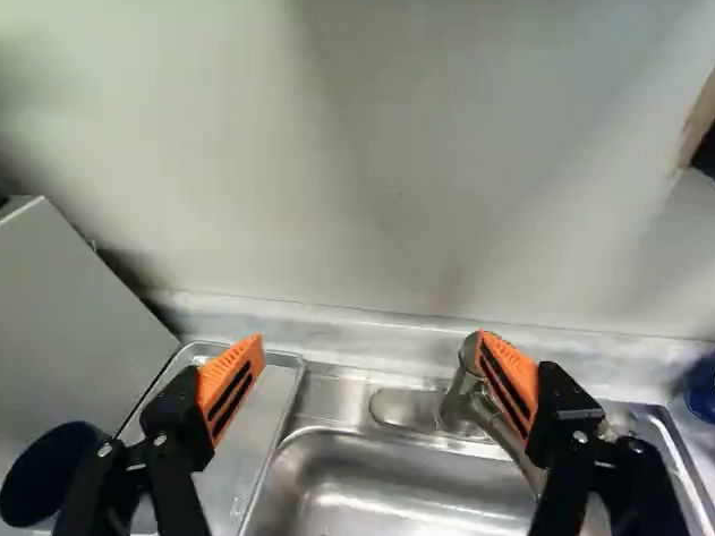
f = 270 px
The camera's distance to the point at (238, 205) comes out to 34 cm.
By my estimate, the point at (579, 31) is 18 cm from the camera.
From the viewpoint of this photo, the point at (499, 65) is 20 cm away.
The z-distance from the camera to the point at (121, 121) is 30 cm.
